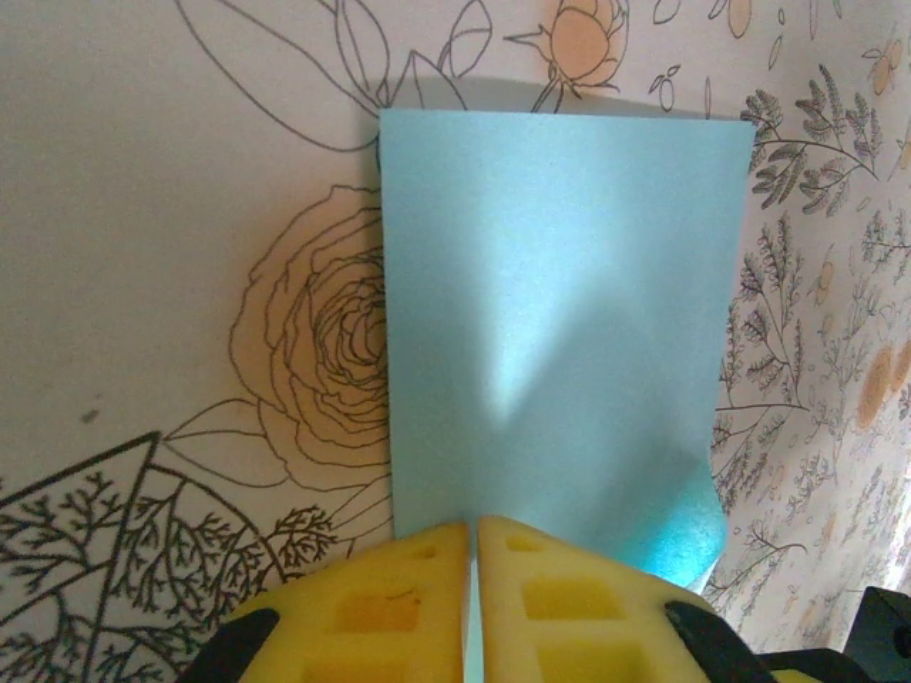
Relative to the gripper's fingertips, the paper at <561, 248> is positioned 0.014 meters to the right, 0.047 meters up and 0.016 meters forward.
